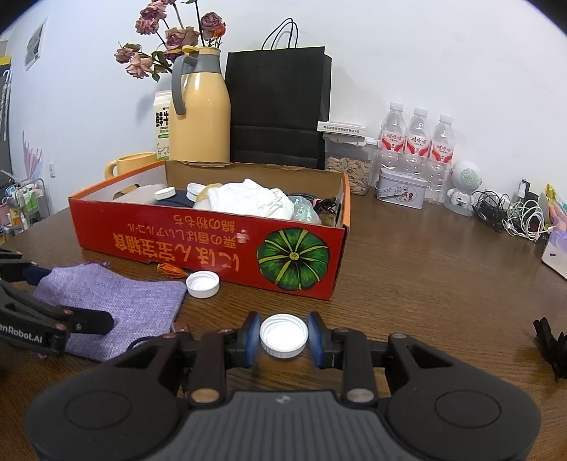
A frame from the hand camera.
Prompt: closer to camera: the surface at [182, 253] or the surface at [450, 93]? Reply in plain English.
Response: Pretty sure it's the surface at [182, 253].

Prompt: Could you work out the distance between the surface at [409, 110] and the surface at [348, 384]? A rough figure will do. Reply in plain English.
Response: It's about 67 centimeters.

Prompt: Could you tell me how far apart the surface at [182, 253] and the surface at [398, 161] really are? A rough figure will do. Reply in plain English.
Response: Estimated: 53 centimeters.

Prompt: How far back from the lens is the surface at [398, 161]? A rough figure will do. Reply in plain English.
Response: Its depth is about 55 centimeters.

